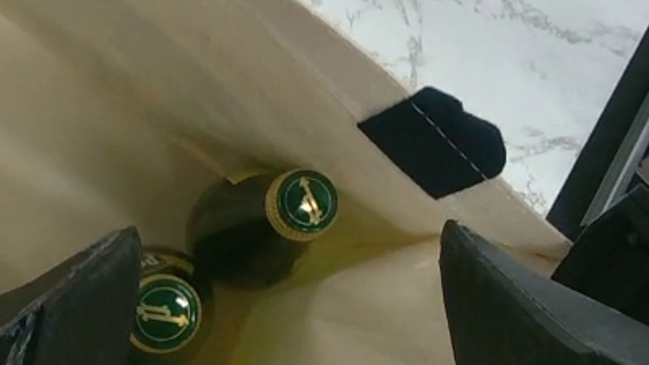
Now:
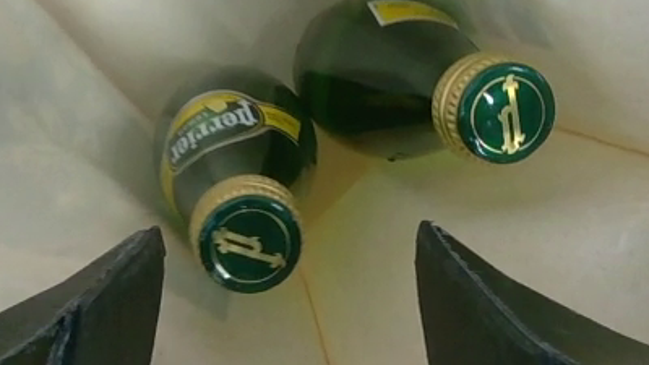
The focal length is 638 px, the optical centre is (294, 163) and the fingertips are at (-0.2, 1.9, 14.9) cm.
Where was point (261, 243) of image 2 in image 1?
[170, 310]
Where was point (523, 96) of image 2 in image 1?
[313, 187]
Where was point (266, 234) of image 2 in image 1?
[173, 303]
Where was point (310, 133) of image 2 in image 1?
[205, 279]
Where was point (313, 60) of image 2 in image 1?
[198, 227]
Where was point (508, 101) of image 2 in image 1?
[305, 191]
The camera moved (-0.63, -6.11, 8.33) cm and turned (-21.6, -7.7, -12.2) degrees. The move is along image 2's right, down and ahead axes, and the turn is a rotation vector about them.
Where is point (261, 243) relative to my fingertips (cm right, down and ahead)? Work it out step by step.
In image 1: (170, 310)
Lens distortion: small
With the camera's turn undone = (170, 310) rotated by (21.6, 7.7, 12.2) degrees = (256, 47)
Parallax in y = 47 - 243 = -196 px
Pixels from centre = 47 - 163 = -116 px
Depth = (focal length * move down - pixels from centre * move ahead) / parallax = (638 * (-6.11) - (-116) * 8.33) / (-196) = (-3898.18 - (-966.28)) / (-196) = -2931.9 / (-196) = 15.0 cm
Right of the camera = (x - centre x) * depth / focal length = (261 - 294) * 15.0 / 638 = -0.8 cm
Down from the camera = (y - centre y) * depth / focal length = (243 - 163) * 15.0 / 638 = 1.9 cm
From the fingertips = (right, down, depth) - fingertips = (-0.8, 1.9, 15.0) - (-0.2, 1.9, 14.9) = (-0.6, 0.0, 0.1) cm
Between the fingers? yes
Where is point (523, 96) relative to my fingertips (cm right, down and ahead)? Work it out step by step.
In image 1: (313, 187)
Lens distortion: small
With the camera's turn undone = (313, 187) rotated by (21.6, 7.7, 12.2) degrees = (425, -48)
Parallax in y = -48 - 96 = -144 px
Pixels from centre = -48 - 163 = -211 px
Depth = (focal length * move down - pixels from centre * move ahead) / parallax = (638 * (-6.11) - (-211) * 8.33) / (-144) = (-3898.18 - (-1757.63)) / (-144) = -2140.55 / (-144) = 14.9 cm
Right of the camera = (x - centre x) * depth / focal length = (523 - 294) * 14.9 / 638 = 5.3 cm
Down from the camera = (y - centre y) * depth / focal length = (96 - 163) * 14.9 / 638 = -1.6 cm
From the fingertips = (right, down, depth) - fingertips = (5.3, -1.6, 14.9) - (-0.2, 1.9, 14.9) = (5.5, -3.5, 0.0) cm
Between the fingers? no
